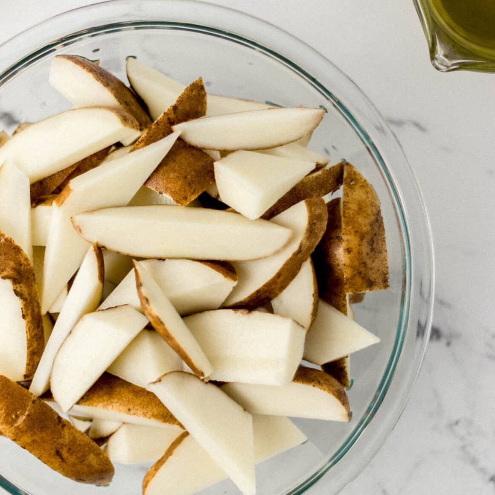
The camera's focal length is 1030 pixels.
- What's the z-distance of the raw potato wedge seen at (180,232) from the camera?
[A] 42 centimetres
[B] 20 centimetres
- [A]
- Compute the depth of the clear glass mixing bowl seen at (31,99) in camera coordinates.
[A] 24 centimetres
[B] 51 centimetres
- [B]
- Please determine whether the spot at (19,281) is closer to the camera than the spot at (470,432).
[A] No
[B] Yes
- [B]
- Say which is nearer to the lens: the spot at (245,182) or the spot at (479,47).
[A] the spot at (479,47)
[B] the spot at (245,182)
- [B]
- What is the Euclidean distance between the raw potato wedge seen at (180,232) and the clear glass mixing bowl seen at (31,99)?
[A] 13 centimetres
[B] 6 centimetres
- [A]
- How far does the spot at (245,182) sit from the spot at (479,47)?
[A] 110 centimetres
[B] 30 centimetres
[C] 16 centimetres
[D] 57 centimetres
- [C]
